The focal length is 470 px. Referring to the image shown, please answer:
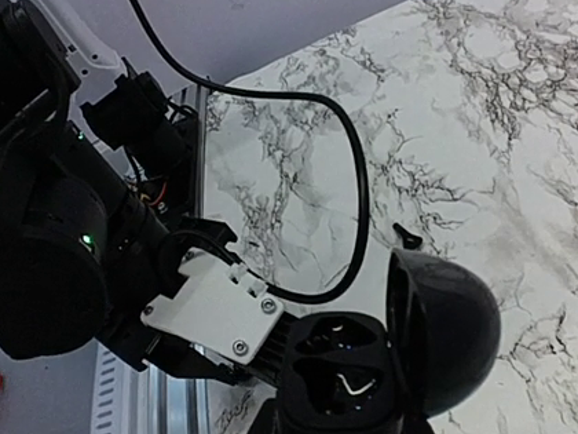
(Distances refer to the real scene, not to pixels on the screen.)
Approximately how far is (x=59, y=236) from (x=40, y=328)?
41 millimetres

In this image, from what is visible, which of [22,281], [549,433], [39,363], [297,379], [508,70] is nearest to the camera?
[297,379]

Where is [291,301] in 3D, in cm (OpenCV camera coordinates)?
(0.1, 6.3, 35.5)

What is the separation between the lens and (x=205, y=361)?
0.925ft

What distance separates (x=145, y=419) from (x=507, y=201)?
330mm

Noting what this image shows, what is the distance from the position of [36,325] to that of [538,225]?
30.7cm

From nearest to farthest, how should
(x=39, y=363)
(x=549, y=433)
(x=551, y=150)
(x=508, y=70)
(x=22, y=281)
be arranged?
(x=22, y=281) < (x=549, y=433) < (x=551, y=150) < (x=508, y=70) < (x=39, y=363)

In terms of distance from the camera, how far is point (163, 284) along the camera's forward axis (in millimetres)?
254

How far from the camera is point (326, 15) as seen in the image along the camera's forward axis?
2.273 feet

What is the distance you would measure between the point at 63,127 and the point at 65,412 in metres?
0.317

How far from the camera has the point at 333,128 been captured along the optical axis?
1.604 feet

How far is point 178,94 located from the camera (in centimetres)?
73.7

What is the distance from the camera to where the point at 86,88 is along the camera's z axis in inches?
17.18

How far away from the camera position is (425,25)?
549 millimetres

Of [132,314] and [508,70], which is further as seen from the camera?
[508,70]

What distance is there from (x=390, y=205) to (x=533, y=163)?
0.400 feet

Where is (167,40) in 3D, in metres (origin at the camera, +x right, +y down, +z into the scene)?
(-0.194, -0.269, 0.687)

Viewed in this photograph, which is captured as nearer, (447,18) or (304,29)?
(447,18)

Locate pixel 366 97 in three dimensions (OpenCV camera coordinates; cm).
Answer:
(8.4, -13.0, 50.0)

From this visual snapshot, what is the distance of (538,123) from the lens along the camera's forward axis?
0.360 m

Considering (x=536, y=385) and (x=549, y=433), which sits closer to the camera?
(x=549, y=433)

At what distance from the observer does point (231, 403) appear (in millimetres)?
325

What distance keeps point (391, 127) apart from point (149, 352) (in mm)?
309
